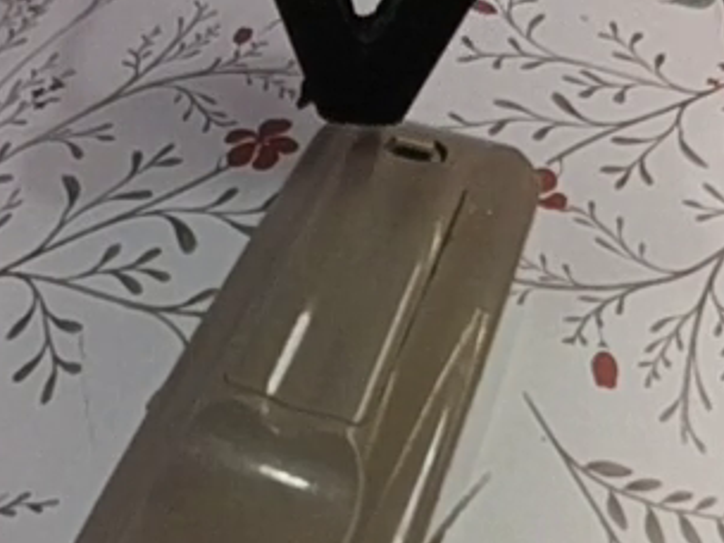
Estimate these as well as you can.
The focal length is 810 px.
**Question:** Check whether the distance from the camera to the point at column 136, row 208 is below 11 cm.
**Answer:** No

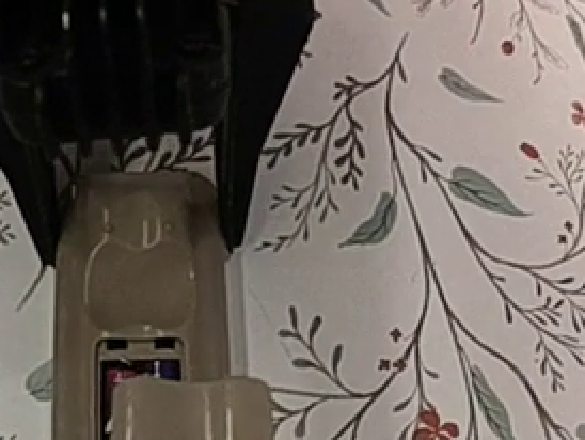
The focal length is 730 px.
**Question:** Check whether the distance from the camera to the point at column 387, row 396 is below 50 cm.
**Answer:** Yes

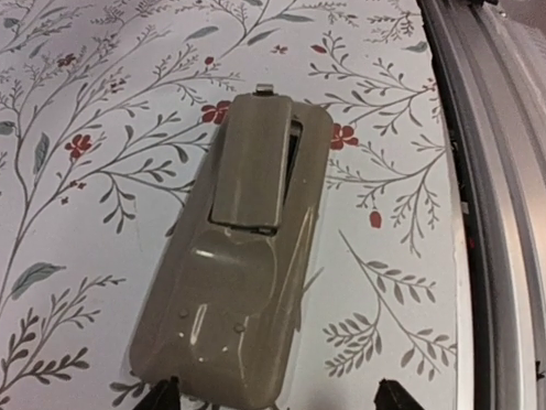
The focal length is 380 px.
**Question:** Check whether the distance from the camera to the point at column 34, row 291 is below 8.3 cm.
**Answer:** No

